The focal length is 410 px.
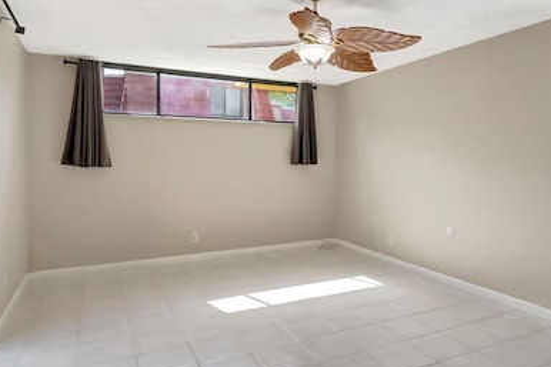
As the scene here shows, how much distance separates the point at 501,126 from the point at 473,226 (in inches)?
39.1

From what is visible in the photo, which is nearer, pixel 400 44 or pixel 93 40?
pixel 400 44

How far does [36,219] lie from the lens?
181 inches

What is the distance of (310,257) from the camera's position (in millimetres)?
5274

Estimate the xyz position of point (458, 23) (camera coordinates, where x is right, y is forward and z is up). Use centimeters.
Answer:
(150, 314, 131)

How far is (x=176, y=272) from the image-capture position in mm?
4775

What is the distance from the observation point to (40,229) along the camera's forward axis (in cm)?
461

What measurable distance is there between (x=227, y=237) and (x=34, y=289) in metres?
2.10

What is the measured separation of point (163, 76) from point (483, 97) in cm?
364

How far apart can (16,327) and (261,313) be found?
6.10 feet

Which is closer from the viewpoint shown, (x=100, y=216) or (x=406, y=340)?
(x=406, y=340)

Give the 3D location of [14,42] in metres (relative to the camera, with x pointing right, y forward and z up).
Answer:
(-2.30, 3.78, 1.27)

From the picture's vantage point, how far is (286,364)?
261 cm

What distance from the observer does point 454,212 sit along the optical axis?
13.1 feet

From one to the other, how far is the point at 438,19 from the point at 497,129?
1169 mm

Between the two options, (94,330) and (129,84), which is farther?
(129,84)

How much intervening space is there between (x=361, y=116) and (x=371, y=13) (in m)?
2.47

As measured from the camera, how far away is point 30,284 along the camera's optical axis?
4401 millimetres

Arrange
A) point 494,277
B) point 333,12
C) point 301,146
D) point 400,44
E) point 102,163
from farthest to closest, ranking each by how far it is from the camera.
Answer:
point 301,146 > point 102,163 > point 494,277 > point 333,12 > point 400,44

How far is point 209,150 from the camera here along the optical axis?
5250 millimetres

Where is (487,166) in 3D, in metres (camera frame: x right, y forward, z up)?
(1.98, 3.61, 0.16)

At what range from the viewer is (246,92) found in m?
5.50

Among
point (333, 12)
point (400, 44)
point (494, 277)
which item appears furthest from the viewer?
point (494, 277)
